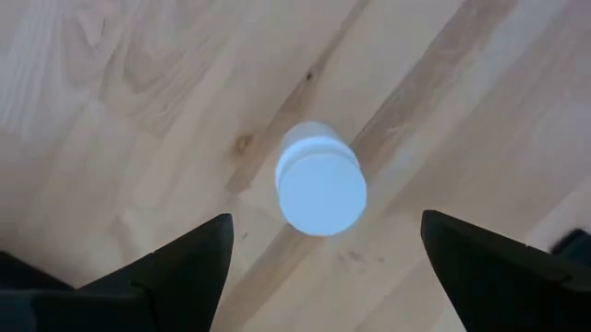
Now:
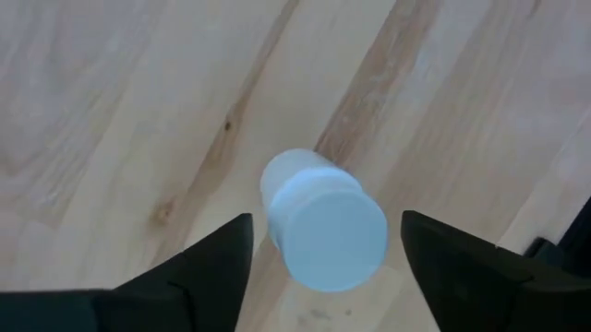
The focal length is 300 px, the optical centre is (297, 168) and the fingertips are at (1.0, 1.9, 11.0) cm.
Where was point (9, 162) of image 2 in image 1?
[135, 82]
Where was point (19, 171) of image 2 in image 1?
[141, 90]
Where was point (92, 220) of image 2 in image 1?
[188, 140]
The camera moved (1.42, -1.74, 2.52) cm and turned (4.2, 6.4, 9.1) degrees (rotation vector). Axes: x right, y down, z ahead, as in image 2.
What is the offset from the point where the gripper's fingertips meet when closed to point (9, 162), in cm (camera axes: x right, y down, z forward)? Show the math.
Same point in image 1: (135, 82)
Lens distortion: small
Without the rotation = (135, 82) rotated by (-4.2, -6.4, -9.1) degrees = (81, 131)
Shift in x = 81 − 9 = 72 px
Pixels from centre = 81 − 297 = -216 px
Depth = (focal length × move right − pixels from centre × move ahead) ÷ shift = (300 × 1.42 − (-216) × 2.52) ÷ 72 = (426 − (-544.32)) ÷ 72 = 970.32 ÷ 72 = 13.5 cm
Right of the camera = (x − centre x) × depth ÷ focal length = (9 − 297) × 13.5 ÷ 300 = -13.0 cm
Down from the camera = (y − centre y) × depth ÷ focal length = (162 − 168) × 13.5 ÷ 300 = -0.3 cm
Offset = (right, down, depth) − fingertips = (-13.0, -0.3, 13.5) − (1.0, 1.9, 11.0) = (-14.0, -2.2, 2.5) cm
Would the fingertips close on that exact spot? no
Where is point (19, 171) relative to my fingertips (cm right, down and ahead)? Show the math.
Same point in image 1: (141, 90)
Lens distortion: small
Without the rotation = (141, 90) rotated by (-4.2, -6.4, -9.1) degrees = (89, 138)
Shift in x = 89 − 19 = 70 px
Pixels from centre = 89 − 297 = -208 px
Depth = (focal length × move right − pixels from centre × move ahead) ÷ shift = (300 × 1.42 − (-208) × 2.52) ÷ 70 = (426 − (-524.16)) ÷ 70 = 950.16 ÷ 70 = 13.6 cm
Right of the camera ≈ -12.8 cm
Down from the camera ≈ 0.1 cm
Offset = (right, down, depth) − fingertips = (-12.8, 0.1, 13.6) − (1.0, 1.9, 11.0) = (-13.8, -1.8, 2.6) cm
Would the fingertips close on that exact spot? no
